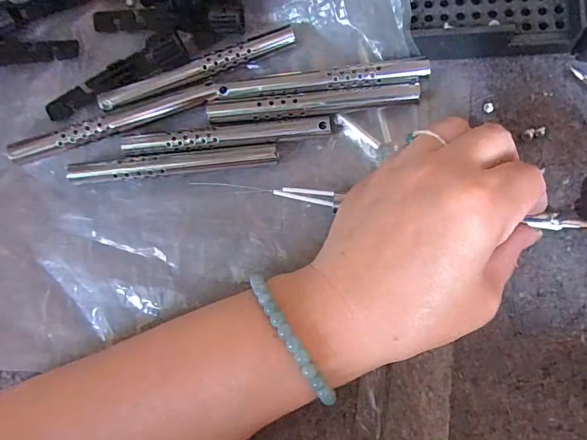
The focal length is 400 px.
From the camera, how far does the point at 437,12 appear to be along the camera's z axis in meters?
0.20

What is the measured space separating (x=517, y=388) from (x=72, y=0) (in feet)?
1.03

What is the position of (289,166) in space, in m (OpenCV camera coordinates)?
(-0.002, -0.029, 0.216)

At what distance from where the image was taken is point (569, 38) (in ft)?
0.63

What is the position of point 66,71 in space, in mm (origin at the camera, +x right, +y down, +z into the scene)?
(-125, -82, 230)

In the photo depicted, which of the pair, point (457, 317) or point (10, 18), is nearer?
point (457, 317)

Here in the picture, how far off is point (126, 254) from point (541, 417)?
0.22 meters

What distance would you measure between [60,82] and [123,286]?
0.12m

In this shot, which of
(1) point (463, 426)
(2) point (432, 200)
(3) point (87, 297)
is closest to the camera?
(2) point (432, 200)

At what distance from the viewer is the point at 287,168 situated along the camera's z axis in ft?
0.71

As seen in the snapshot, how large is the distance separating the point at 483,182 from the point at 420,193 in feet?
0.07

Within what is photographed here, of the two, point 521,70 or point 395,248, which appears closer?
point 395,248

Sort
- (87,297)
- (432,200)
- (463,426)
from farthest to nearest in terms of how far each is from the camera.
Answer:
(87,297)
(463,426)
(432,200)

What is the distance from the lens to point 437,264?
5.38 inches

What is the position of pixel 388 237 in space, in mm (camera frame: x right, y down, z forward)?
(35, 7, 147)

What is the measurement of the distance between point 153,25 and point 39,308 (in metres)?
0.16

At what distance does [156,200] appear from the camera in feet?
0.72

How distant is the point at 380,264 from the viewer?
14.5 centimetres

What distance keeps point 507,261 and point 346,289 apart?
0.08 metres

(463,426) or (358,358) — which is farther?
(463,426)

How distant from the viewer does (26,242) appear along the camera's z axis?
0.732ft

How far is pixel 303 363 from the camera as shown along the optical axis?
5.55 inches

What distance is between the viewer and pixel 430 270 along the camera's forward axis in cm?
13.7
